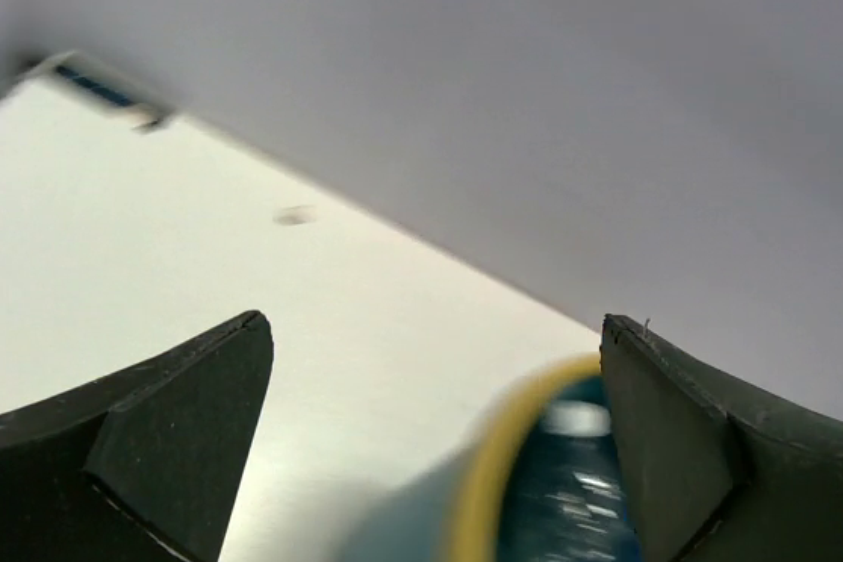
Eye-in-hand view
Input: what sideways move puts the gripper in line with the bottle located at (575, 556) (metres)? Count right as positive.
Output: 0.071
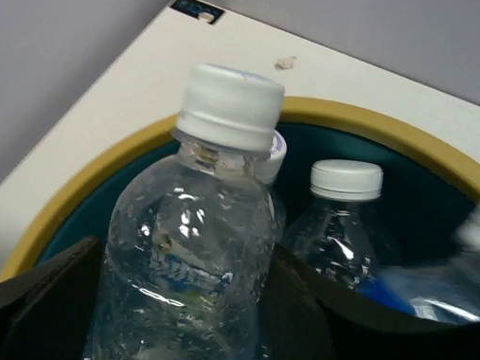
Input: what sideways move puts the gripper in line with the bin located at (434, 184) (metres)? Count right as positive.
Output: 0.115
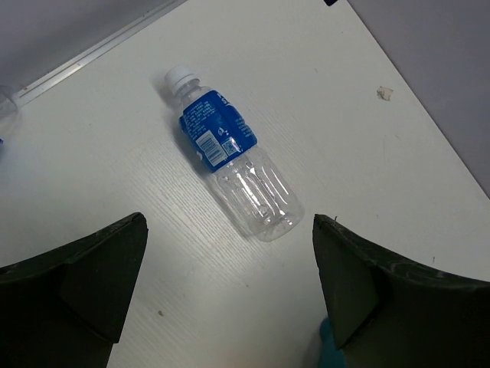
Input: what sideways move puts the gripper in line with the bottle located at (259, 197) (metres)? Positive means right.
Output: 0.028
